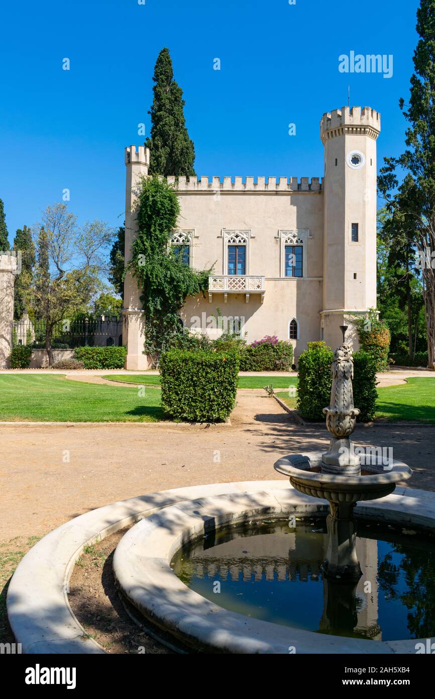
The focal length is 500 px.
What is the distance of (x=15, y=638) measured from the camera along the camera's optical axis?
3.12m

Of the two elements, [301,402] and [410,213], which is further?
[410,213]

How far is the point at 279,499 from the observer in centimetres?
611

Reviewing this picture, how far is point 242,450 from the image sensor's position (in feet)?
30.6

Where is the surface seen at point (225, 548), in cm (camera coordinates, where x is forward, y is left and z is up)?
(515, -8, -203)

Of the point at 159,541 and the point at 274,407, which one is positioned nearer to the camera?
the point at 159,541

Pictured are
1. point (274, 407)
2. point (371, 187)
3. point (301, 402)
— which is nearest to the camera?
point (301, 402)

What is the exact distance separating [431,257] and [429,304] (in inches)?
117

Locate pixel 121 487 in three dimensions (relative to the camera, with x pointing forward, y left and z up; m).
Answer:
(6.88, 1.30, -1.87)

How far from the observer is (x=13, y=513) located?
5742mm

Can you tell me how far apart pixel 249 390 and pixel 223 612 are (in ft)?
51.5

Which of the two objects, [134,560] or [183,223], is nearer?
[134,560]

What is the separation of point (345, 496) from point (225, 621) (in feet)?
5.06

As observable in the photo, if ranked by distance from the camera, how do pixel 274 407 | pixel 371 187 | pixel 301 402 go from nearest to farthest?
1. pixel 301 402
2. pixel 274 407
3. pixel 371 187

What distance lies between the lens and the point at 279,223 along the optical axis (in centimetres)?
3031

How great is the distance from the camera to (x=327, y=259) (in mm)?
28781

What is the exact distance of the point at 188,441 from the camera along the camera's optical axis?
33.5 ft

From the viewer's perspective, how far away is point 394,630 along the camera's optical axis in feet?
12.3

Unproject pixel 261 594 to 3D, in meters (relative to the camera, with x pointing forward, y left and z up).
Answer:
(4.25, -0.37, -2.06)

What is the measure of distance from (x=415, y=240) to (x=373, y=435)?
24769mm

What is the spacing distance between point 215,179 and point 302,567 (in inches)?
1110

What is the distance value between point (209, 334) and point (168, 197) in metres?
8.25

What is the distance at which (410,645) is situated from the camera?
3043 millimetres
